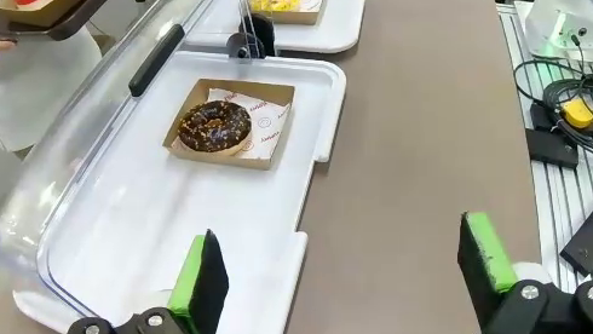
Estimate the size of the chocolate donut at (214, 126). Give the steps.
Actual span ~ 9.2 cm
Opposite edges: (177, 126), (251, 126)
Span in the image = 251 - 177 = 74 px
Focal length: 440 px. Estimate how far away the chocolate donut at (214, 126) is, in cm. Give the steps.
Depth = focal length * actual span / span in the image = 440 * 9.2 / 74 = 54.7 cm
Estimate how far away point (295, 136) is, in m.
0.55
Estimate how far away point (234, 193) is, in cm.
49.8
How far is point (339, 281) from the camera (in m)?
0.42
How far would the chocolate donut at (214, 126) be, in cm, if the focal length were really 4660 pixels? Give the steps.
Depth = focal length * actual span / span in the image = 4660 * 9.2 / 74 = 579.4 cm
